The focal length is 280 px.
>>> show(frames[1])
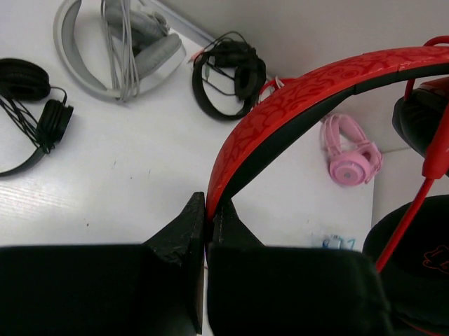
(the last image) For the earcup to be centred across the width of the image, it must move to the right.
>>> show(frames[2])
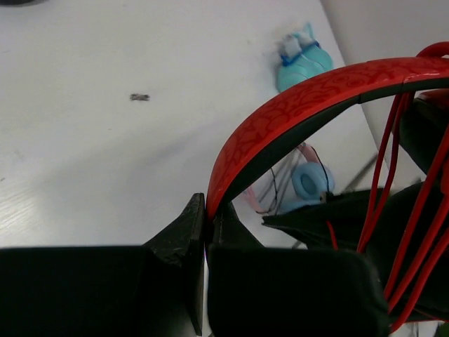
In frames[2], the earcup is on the right.
